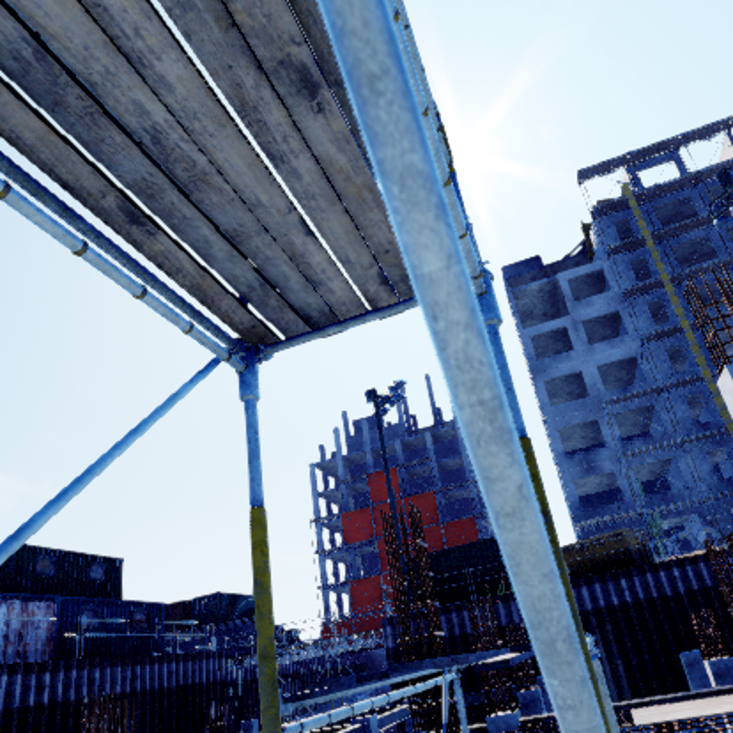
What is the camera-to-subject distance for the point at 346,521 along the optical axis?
6687 cm

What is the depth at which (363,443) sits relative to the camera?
253 ft

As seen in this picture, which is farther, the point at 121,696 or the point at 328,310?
the point at 121,696

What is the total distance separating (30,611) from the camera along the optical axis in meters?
20.8

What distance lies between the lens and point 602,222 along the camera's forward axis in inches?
1819

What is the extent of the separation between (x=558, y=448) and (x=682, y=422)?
849 centimetres

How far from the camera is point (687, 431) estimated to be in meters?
37.1

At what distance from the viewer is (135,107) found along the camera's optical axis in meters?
2.17

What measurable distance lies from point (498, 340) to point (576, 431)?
43.2 m

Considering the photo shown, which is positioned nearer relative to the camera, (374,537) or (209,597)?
(209,597)

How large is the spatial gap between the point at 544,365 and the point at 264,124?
43.0 metres

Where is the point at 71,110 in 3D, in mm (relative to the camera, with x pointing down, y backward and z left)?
(-886, -2153, 1025)

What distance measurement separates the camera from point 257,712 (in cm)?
3336

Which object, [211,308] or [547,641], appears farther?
[211,308]

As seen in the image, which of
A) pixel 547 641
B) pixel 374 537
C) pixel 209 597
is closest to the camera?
pixel 547 641

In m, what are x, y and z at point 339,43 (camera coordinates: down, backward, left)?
(-0.24, -0.45, 0.02)

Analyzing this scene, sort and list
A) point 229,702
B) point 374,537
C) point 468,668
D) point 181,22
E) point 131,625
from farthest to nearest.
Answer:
point 374,537 → point 229,702 → point 131,625 → point 468,668 → point 181,22

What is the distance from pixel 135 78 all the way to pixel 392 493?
26.1 metres

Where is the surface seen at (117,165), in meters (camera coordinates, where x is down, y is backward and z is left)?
(-0.77, -2.37, 0.96)

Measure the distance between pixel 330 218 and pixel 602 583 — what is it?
23.2 m

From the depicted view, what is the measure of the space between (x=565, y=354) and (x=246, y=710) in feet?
106

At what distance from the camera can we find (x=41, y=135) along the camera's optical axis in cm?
220

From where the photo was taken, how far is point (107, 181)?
2.41 m
